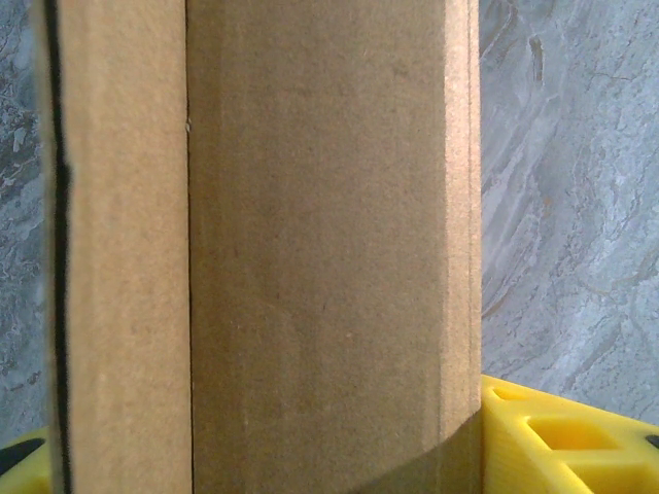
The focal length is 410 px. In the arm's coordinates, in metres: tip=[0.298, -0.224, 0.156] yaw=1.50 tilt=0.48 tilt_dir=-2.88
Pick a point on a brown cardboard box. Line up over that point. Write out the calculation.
Brown cardboard box: at (319, 206)
Spot straight below the gripper: (340, 399)
Offset right in the image ≈ 0.002 m
Offset up in the image ≈ 0.041 m
Image right, in the arm's axes = (cos(yaw), sin(yaw)) = (cos(1.50), sin(1.50)) = (0.071, 0.997)
Image up, in the arm's axes = (-sin(yaw), cos(yaw)) = (-0.997, 0.071)
Move = offset right · image right + offset up · image up = 0.002 · (0.071, 0.997) + 0.041 · (-0.997, 0.071) = (-0.041, 0.005) m
Goal = tip + move = (0.298, -0.224) + (-0.041, 0.005) = (0.257, -0.219) m
Distance to move = √((-0.041)² + 0.005²) = 0.041 m
Lined up before the move (within 0.02 m)? 0.041 ≥ 0.02, so no
